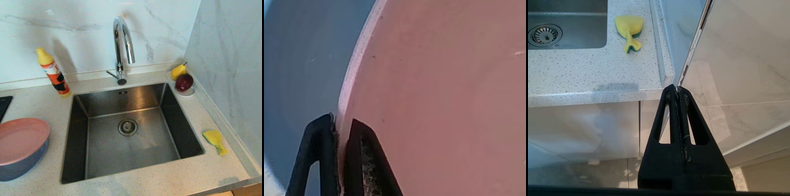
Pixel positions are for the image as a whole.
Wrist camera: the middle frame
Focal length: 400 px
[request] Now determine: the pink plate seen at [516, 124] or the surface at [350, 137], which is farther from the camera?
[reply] The pink plate seen at [516, 124], by depth.
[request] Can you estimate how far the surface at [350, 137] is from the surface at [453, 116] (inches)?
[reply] approx 2.6 inches
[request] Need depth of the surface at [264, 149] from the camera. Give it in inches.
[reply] Somewhere near 7.6 inches.
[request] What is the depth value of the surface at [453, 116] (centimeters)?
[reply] That's 17.3 centimeters.
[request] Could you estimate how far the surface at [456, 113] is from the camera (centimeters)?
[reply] The camera is 17.3 centimeters from the surface at [456, 113].
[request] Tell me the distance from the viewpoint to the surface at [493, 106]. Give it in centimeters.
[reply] Somewhere near 18.2 centimeters.
